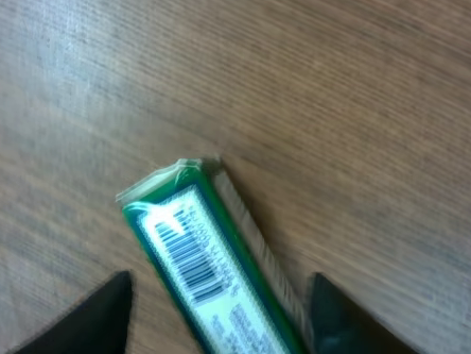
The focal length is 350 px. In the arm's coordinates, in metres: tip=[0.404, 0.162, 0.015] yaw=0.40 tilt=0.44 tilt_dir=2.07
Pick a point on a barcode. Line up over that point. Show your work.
Barcode: at (192, 263)
Where the gripper would land: (220, 288)
Offset right in the picture ≈ -0.007 m
Offset up in the picture ≈ 0.008 m
Picture right, in the arm's axes = (cos(yaw), sin(yaw)) = (cos(0.40), sin(0.40)) = (0.921, 0.389)
Picture up, in the arm's axes = (-sin(yaw), cos(yaw)) = (-0.389, 0.921)
Move = offset right × picture right + offset up × picture up = -0.007 × (0.921, 0.389) + 0.008 × (-0.389, 0.921) = (-0.010, 0.005) m
New position = tip + move = (0.404, 0.162) + (-0.010, 0.005) = (0.394, 0.167) m
Length of the move = √((-0.010)² + 0.005²) = 0.011 m
Lined up before the move (within 0.02 m)? 0.011 < 0.02, so yes
